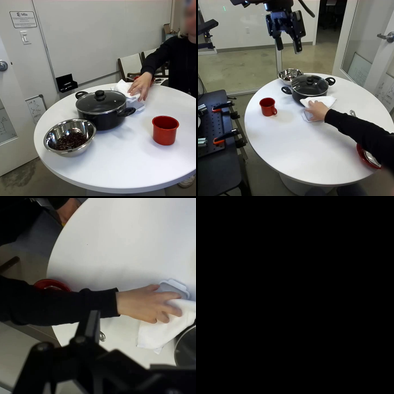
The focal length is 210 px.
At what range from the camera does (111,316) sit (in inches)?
21.01

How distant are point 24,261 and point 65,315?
130.8 cm

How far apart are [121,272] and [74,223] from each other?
0.674 ft

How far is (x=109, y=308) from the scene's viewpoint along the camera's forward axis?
0.516m

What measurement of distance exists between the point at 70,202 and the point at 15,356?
1.382 meters

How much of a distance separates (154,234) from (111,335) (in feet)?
1.310

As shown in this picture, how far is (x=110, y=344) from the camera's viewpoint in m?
0.803

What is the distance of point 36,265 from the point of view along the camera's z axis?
66.12 inches

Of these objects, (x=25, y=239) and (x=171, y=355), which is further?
(x=25, y=239)

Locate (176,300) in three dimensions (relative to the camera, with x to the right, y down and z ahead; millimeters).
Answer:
(195, 10, 505)

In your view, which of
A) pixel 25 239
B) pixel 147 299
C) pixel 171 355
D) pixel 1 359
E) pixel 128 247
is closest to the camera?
pixel 147 299

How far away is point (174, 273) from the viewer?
60.8 centimetres

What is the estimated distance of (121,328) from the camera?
75.6 centimetres

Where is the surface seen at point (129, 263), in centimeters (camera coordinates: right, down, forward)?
(9.9, -10.1, 63.9)

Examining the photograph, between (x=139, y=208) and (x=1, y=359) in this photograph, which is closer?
(x=139, y=208)

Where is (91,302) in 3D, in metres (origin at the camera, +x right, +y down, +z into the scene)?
(-0.014, 0.015, 0.519)

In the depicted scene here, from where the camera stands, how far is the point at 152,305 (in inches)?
19.65

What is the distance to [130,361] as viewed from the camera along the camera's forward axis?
0.094m

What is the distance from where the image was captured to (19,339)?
5.940ft

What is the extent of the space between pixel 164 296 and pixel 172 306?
0.030 meters

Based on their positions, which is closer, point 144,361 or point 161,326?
point 161,326

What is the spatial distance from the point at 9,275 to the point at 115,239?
4.623 feet

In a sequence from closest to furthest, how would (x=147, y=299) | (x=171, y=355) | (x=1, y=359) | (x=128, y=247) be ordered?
(x=147, y=299)
(x=128, y=247)
(x=171, y=355)
(x=1, y=359)
